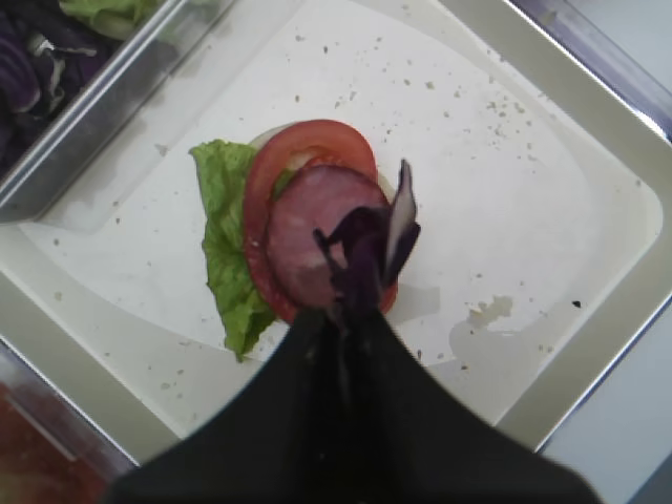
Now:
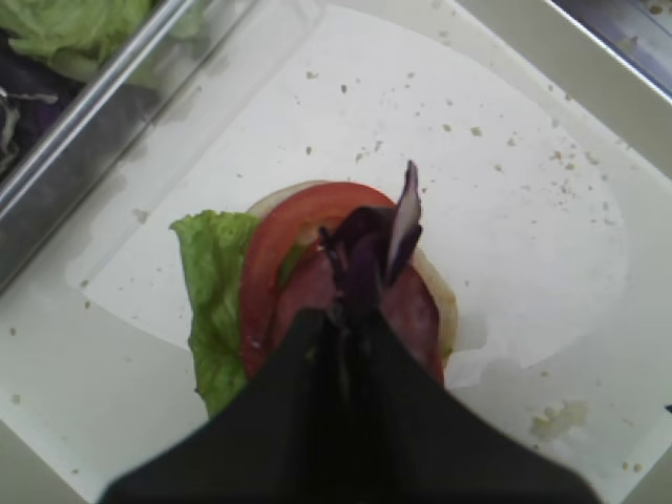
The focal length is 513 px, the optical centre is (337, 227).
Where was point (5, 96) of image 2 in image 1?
[53, 49]
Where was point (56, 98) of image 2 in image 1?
[95, 51]
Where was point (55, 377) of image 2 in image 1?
[92, 278]
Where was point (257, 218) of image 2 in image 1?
[256, 149]
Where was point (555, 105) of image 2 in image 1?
[492, 65]
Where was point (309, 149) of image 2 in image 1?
[297, 98]
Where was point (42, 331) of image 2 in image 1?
[81, 241]
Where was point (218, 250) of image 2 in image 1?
[226, 172]
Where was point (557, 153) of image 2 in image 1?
[492, 103]
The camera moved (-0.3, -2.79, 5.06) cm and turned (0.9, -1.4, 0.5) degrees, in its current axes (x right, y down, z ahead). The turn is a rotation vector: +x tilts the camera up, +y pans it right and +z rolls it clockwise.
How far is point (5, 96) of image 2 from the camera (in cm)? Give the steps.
Match in image 1: (53, 49)
Lens distortion: small
With the camera's turn undone = (53, 49) rotated by (-0.9, 1.4, -0.5) degrees = (69, 63)
Parallax in x = 69 − 5 = 64 px
Pixels from centre = 69 − 337 = -268 px
Depth = (focal length × move right − pixels from centre × move ahead) / parallax = (513 × (-0.3) − (-268) × 5.06) / 64 = (-153.9 − (-1356.08)) / 64 = 1202.18 / 64 = 18.8 cm
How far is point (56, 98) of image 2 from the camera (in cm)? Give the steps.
Match in image 1: (95, 51)
Lens distortion: small
With the camera's turn undone = (95, 51) rotated by (-0.9, 1.4, -0.5) degrees = (110, 64)
Parallax in x = 110 − 56 = 54 px
Pixels from centre = 110 − 337 = -227 px
Depth = (focal length × move right − pixels from centre × move ahead) / parallax = (513 × (-0.3) − (-227) × 5.06) / 54 = (-153.9 − (-1148.62)) / 54 = 994.72 / 54 = 18.4 cm
